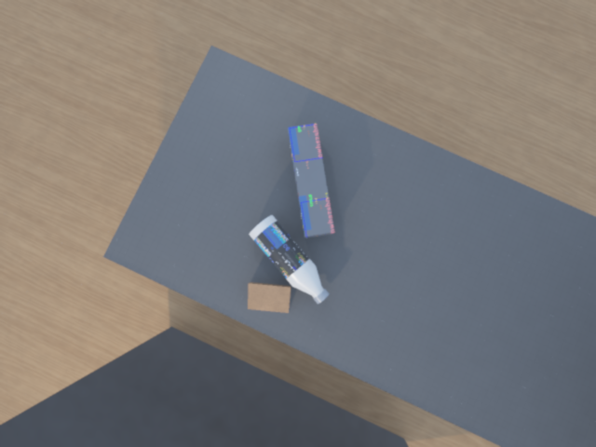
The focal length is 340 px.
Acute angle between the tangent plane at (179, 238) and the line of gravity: 90 deg
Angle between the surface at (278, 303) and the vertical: 61 deg
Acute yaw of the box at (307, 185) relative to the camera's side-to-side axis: 81 deg
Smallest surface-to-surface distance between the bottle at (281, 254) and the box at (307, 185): 2.0 cm
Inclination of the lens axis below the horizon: 85 deg
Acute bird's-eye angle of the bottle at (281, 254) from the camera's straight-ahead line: 41 deg
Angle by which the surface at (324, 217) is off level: 0 deg
